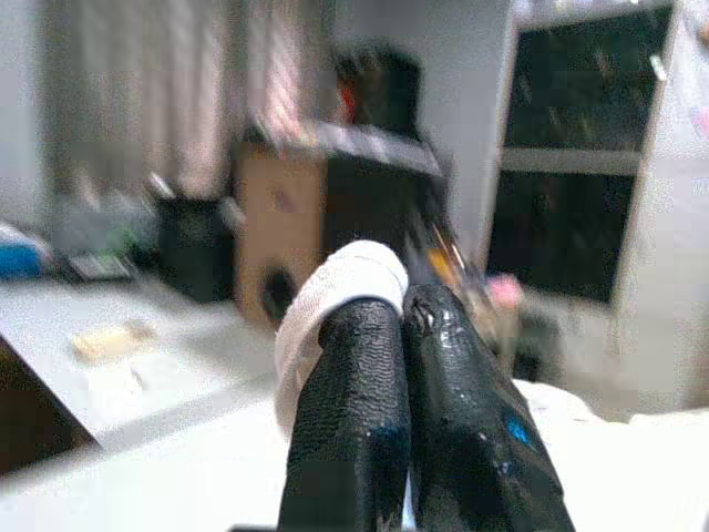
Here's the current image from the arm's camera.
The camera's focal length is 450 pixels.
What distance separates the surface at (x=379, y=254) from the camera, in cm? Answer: 10.1 cm or so.
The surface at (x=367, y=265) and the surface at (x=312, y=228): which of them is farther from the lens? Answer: The surface at (x=312, y=228) is deeper.
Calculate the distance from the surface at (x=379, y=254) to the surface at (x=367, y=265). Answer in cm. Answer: 0.8 cm or so.
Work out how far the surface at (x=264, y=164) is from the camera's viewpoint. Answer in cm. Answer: Around 77.5 cm.
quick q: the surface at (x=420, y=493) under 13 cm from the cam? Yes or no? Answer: yes
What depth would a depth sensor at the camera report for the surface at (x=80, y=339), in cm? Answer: Depth: 69.9 cm.
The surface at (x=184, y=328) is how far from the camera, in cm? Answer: 78.1 cm from the camera.
